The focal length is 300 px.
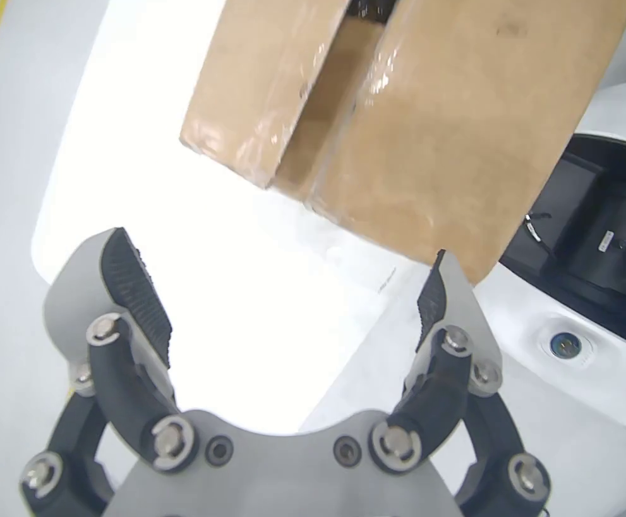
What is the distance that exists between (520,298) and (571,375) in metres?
0.16

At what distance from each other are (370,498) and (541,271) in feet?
2.48

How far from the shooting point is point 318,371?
1.337ft

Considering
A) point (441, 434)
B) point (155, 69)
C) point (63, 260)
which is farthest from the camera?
point (63, 260)

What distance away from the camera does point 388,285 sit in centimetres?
36.6

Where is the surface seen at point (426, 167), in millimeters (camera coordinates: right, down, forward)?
(75, -61, 202)

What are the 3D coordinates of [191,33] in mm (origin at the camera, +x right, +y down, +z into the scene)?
(-168, -314, 378)

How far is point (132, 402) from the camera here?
0.216 ft

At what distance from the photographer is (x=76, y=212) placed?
477 mm

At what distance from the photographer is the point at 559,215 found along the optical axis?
62.4 cm

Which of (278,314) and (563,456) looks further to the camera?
(563,456)

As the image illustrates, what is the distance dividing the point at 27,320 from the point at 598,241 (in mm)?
2304

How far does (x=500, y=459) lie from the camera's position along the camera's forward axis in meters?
0.08

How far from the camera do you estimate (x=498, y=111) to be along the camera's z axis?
0.626ft

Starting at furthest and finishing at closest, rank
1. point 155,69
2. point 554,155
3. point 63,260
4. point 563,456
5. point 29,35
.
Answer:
point 29,35, point 563,456, point 63,260, point 155,69, point 554,155

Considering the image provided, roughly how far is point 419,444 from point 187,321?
0.45 m

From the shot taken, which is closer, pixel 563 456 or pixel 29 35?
pixel 563 456

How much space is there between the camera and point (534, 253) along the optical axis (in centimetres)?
64.9

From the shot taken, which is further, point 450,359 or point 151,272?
point 151,272

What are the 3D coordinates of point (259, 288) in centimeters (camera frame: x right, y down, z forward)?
(-7.3, 4.1, 41.2)

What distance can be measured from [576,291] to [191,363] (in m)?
0.74

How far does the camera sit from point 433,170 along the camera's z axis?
20.2 cm

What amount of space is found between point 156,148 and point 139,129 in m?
0.04
